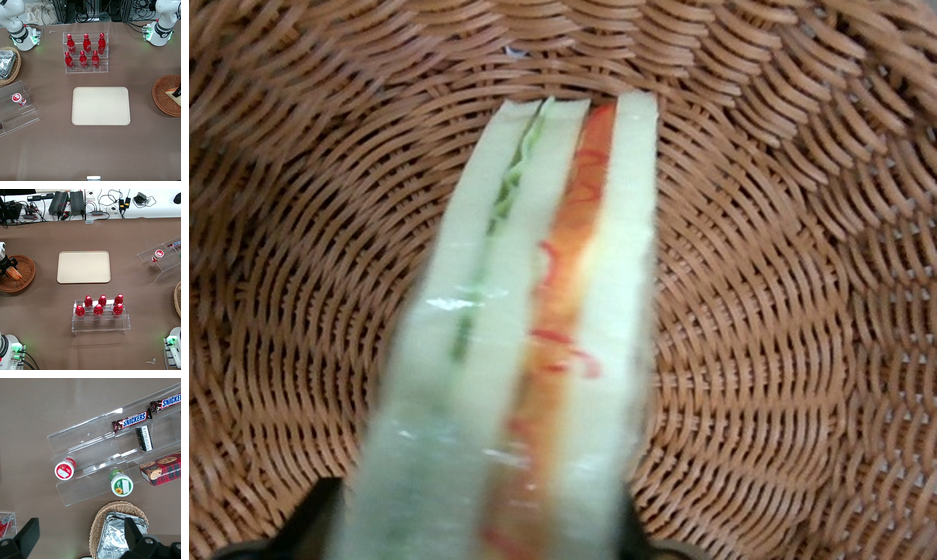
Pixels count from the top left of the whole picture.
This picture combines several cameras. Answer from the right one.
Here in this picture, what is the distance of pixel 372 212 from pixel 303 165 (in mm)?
27

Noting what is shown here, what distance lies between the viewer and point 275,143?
19.4 cm

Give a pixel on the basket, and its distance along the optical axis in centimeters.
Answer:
(205, 238), 19.7 centimeters

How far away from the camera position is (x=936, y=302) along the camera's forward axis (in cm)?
18.9

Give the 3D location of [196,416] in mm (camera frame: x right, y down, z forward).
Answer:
(-130, 48, 209)

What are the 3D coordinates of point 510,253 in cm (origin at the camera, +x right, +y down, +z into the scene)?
(-1.3, -0.7, 15.2)

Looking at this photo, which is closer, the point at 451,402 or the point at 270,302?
the point at 451,402

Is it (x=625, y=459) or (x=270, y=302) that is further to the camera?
(x=270, y=302)

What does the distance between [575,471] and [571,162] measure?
0.084m

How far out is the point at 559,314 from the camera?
0.143 metres

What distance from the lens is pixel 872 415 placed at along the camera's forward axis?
0.692ft

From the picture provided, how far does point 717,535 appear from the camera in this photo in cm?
22.4

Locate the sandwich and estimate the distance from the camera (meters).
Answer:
(511, 398), 0.134 meters

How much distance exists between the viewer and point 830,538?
0.707ft

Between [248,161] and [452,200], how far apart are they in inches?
2.89

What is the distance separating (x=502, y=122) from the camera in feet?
0.632

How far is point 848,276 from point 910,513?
77mm

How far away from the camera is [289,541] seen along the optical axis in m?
0.110

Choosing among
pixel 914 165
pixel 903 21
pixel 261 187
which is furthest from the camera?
pixel 261 187
